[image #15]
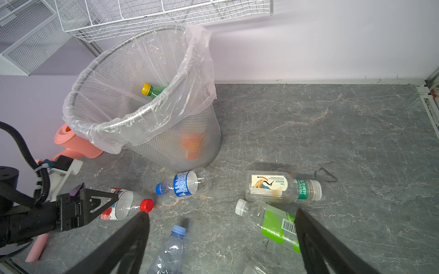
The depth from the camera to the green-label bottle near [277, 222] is thirty centimetres.
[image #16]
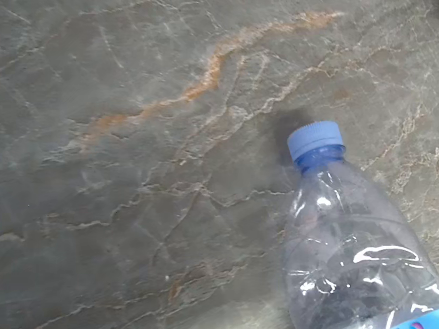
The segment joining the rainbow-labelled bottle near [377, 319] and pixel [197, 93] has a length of fifteen centimetres.
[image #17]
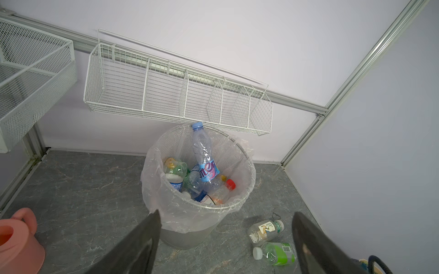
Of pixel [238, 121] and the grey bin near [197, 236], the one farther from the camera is pixel [238, 121].
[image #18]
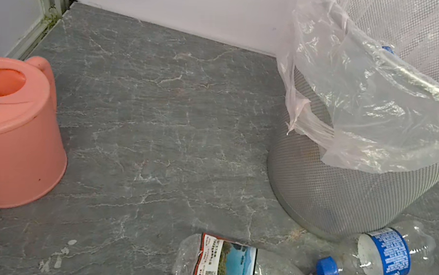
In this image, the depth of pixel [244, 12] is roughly sixty-five centimetres.
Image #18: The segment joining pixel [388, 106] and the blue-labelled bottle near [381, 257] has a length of twenty-two centimetres.
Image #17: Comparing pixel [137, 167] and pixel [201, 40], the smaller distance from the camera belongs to pixel [201, 40].
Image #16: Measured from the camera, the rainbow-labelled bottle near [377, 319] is sixteen centimetres away.
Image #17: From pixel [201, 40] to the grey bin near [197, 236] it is fifty-five centimetres.
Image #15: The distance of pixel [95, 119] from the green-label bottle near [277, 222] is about forty-one centimetres.
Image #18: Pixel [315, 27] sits twenty-seven centimetres from the camera.
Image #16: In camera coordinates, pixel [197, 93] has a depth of twenty-three centimetres.
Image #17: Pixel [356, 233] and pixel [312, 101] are fifty-nine centimetres apart.
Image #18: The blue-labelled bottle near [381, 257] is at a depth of thirty-eight centimetres.
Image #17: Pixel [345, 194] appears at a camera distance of seventy-four centimetres.
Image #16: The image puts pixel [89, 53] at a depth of twenty-three centimetres.
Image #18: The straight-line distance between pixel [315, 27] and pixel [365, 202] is twenty centimetres.
